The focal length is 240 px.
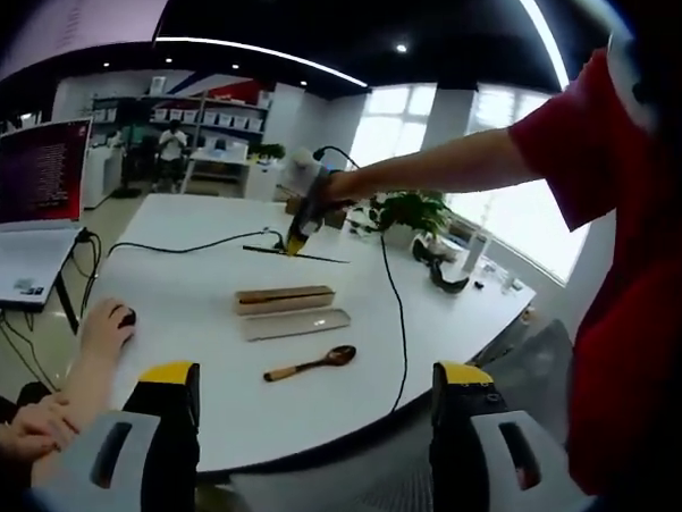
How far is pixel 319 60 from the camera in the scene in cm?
368.4

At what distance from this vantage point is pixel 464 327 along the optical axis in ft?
2.137

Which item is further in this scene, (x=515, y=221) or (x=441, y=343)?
(x=515, y=221)

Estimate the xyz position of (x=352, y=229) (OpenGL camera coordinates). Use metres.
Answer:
(0.053, 0.122, -1.125)

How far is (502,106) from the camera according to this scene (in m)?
2.046

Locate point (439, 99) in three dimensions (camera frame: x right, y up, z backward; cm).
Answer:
(149.7, 229.9, -278.4)

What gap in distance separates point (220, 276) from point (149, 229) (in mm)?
364

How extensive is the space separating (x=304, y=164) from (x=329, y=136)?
5.751 meters

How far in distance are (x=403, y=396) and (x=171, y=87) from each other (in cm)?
683.6

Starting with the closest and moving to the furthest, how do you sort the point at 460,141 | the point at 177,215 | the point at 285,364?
the point at 460,141 → the point at 285,364 → the point at 177,215

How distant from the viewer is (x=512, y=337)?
1561 mm

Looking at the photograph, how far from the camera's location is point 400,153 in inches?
143.01

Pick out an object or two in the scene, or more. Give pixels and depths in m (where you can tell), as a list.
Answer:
- cutlery case (284, 299): 0.509 m
- white round table (198, 321): 0.381 m
- wooden spoon (311, 364): 0.382 m
- laptop (27, 208)

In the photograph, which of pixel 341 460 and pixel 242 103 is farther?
pixel 242 103

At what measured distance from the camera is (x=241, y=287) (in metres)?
0.520

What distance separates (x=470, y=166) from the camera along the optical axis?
1.038ft

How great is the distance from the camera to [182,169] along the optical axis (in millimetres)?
3578

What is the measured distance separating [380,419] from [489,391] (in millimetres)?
314
